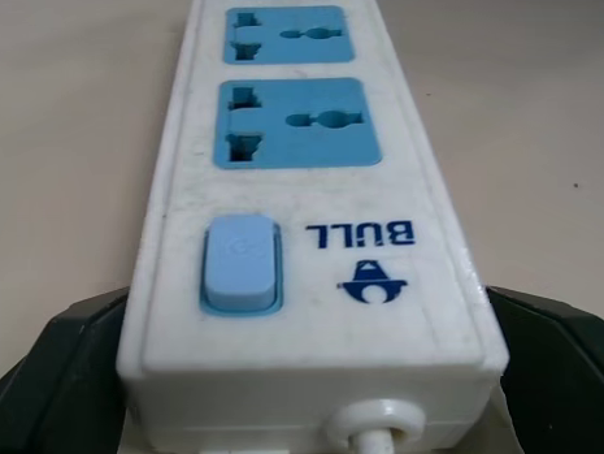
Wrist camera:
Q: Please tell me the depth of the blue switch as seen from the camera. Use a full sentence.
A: The image puts the blue switch at a depth of 75 mm.
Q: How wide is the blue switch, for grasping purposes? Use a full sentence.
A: The breadth of the blue switch is about 11 mm.
